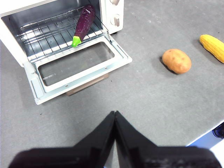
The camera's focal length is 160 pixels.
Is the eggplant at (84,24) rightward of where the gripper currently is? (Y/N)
N
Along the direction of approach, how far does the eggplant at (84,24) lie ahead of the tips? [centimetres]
Something like 39.8 cm.
